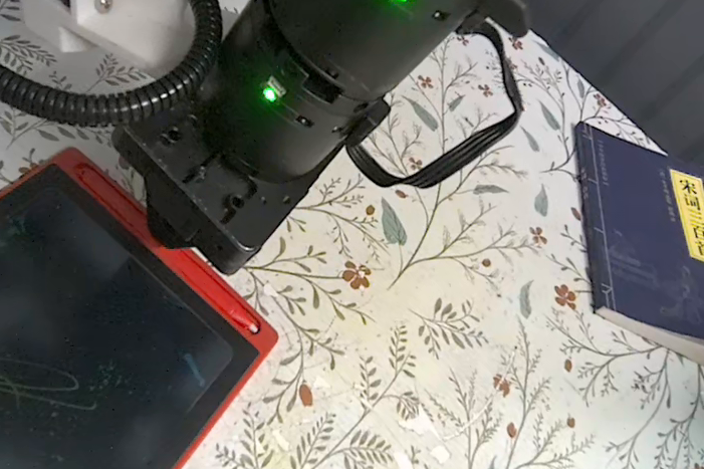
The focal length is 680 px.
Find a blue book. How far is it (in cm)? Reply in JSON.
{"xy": [666, 278], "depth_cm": 50.5}
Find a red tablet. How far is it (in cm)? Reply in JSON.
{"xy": [3, 392], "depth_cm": 27.5}
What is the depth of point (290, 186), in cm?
25.8
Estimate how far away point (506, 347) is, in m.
0.414
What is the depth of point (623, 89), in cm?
70.0
